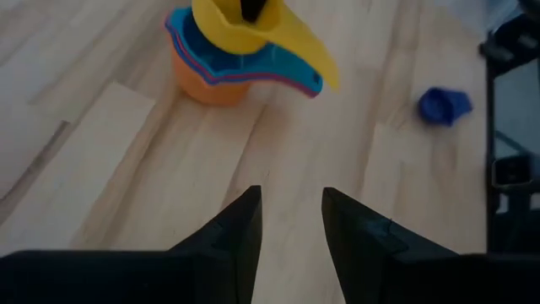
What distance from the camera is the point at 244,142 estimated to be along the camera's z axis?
0.890ft

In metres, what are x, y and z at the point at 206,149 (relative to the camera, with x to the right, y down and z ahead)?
(-0.061, -0.005, 0.256)

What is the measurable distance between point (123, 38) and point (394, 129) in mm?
322

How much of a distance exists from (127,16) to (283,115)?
18.2cm

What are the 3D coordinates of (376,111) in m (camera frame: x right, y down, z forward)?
(0.134, -0.056, 0.347)

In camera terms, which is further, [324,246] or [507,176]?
[507,176]

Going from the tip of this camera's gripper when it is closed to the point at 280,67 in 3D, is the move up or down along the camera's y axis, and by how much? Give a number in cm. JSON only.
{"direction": "up", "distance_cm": 9.2}

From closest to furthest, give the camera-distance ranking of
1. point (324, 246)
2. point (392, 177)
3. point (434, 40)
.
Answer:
point (324, 246), point (392, 177), point (434, 40)

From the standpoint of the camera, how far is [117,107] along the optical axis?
0.238m

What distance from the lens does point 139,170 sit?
0.230 metres

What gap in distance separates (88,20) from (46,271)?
293 millimetres

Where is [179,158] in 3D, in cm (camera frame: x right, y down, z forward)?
(-8.3, 0.3, 24.5)

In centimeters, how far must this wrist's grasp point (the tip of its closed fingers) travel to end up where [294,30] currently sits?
14.1

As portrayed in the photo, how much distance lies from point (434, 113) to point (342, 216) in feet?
1.141

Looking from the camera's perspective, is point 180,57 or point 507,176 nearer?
point 180,57

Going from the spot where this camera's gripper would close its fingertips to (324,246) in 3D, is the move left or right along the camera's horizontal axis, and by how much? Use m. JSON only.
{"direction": "right", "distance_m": 0.042}

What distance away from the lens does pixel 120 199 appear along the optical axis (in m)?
0.219

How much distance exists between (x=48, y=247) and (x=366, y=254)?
22.7 centimetres

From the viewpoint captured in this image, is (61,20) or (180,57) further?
(61,20)

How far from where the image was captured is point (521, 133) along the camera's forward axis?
0.461 m

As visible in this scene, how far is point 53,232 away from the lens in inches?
7.79

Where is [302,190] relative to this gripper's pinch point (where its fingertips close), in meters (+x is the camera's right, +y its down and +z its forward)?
(0.021, 0.017, 0.169)

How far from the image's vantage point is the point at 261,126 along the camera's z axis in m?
0.283

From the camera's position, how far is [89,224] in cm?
20.7

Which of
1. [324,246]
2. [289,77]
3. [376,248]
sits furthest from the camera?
[324,246]

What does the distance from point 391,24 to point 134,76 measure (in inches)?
14.52

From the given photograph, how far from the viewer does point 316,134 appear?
0.998 ft
